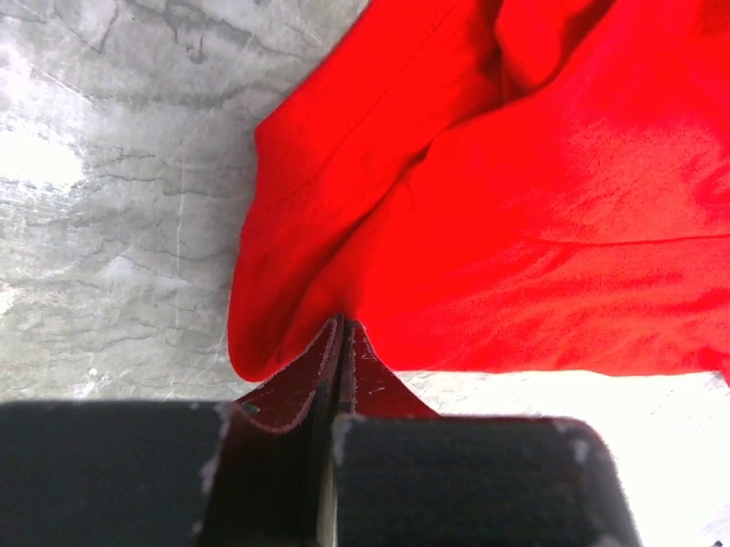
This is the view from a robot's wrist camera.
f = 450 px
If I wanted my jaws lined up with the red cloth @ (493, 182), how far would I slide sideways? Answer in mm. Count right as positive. 49
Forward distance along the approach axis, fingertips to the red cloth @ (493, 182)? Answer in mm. 40
